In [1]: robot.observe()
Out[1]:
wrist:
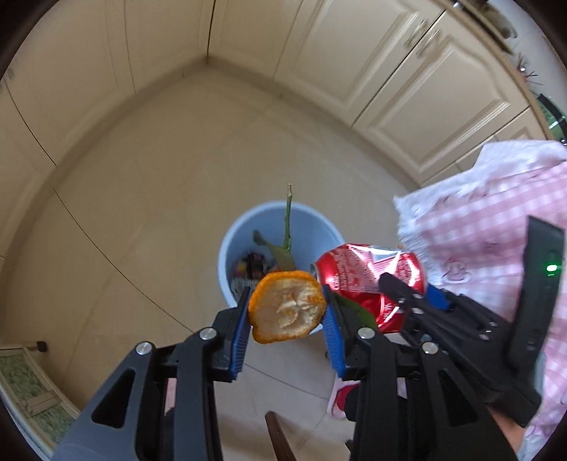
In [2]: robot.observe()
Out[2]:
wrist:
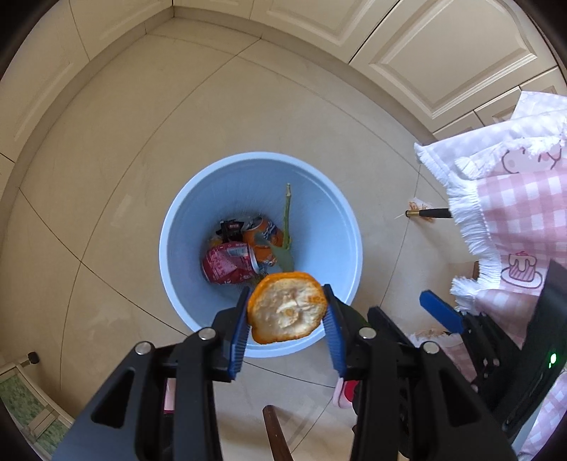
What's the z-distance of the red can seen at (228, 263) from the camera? About 15.6 inches
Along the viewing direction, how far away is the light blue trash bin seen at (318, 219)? About 13.0 inches
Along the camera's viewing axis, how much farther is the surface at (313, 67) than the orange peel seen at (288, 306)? About 19.9 inches
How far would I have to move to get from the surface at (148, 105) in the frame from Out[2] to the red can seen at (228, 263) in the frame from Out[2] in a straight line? About 20.2 inches
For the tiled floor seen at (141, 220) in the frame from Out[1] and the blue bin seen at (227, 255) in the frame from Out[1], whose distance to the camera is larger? The tiled floor
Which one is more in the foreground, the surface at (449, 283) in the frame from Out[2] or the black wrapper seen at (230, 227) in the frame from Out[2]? The black wrapper seen at (230, 227) in the frame from Out[2]
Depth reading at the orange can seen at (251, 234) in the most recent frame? About 17.5 inches
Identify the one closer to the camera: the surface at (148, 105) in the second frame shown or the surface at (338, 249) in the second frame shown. The surface at (338, 249) in the second frame shown
